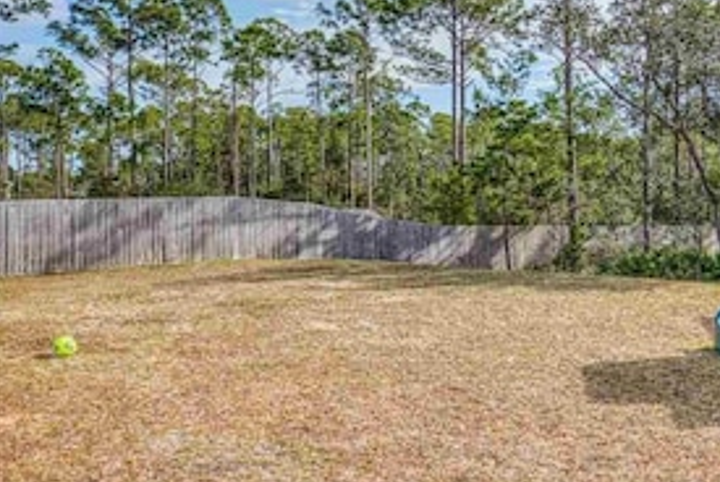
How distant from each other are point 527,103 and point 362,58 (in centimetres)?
988

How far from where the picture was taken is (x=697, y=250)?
1660 centimetres

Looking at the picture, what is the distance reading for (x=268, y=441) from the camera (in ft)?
17.0

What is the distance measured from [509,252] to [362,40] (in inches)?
448

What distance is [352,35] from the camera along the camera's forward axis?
28.1 metres

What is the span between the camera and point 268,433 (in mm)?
5351

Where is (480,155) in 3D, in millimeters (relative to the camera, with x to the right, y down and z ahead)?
(3045, -2124, 20239)

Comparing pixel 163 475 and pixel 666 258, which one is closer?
pixel 163 475

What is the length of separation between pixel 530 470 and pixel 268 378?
291 cm

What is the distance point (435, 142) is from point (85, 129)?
13094 millimetres

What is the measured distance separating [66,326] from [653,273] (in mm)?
11059

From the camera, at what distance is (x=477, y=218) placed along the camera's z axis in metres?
21.0

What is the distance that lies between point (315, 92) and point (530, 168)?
13.6 meters

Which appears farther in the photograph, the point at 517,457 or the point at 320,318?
the point at 320,318

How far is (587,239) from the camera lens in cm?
1851

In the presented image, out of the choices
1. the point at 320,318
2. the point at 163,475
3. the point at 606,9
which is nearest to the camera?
the point at 163,475

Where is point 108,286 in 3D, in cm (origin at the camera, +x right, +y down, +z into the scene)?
(-406, 72, 1470)

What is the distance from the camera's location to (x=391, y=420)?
5.53 metres

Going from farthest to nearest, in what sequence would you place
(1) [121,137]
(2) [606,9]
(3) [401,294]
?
(1) [121,137] → (2) [606,9] → (3) [401,294]

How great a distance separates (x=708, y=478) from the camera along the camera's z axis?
13.6ft

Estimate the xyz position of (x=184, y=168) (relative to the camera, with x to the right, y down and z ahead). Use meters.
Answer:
(-6.30, -2.75, 32.07)

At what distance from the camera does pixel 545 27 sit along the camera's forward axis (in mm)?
17309

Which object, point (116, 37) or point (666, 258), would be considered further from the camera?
point (116, 37)
